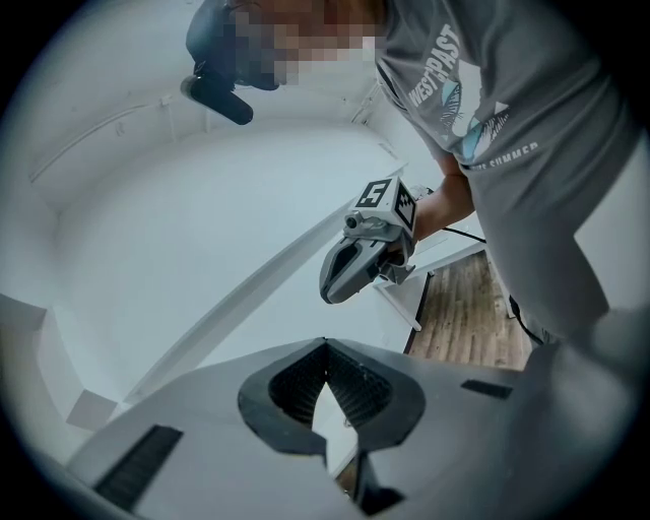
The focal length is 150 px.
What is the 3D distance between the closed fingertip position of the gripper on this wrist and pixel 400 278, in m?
0.187

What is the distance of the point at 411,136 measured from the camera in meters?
2.620

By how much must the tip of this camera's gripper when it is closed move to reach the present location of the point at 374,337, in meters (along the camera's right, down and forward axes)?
(0.410, 0.609, 1.088)

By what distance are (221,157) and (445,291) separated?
2.674 meters

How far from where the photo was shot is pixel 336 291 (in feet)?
0.595

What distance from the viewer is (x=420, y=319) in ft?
4.869

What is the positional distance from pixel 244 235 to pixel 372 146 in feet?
9.779

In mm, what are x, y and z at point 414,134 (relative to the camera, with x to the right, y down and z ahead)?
(1989, -2804, 2546)

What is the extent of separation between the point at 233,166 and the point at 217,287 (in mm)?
1045

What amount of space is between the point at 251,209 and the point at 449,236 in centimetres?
144.7

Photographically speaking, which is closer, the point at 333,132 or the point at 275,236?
the point at 275,236

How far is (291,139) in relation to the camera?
5.120ft

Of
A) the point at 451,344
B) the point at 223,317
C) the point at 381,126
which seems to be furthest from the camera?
the point at 381,126

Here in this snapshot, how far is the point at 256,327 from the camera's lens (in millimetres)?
873

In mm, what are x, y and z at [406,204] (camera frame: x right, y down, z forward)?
(118, -81, 199)

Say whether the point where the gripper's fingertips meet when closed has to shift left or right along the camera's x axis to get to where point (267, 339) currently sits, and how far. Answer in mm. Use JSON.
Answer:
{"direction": "left", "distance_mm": 372}

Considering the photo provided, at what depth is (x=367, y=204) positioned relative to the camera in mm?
221

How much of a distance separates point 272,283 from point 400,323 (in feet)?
4.126

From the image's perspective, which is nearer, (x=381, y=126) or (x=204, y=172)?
(x=204, y=172)

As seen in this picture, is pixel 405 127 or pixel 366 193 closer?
pixel 366 193

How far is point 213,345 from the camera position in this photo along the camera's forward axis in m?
0.719

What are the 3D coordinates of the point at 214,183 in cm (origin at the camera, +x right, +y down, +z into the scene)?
(-84.4, -59.1, 95.1)

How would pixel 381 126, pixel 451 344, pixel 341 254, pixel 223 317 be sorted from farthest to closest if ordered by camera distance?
pixel 381 126 > pixel 451 344 > pixel 223 317 > pixel 341 254

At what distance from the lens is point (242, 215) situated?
0.944 metres

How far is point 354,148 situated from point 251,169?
1.785 meters

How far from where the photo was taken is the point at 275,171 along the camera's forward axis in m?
1.241

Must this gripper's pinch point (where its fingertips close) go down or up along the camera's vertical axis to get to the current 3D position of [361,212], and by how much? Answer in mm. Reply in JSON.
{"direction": "up", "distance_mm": 127}
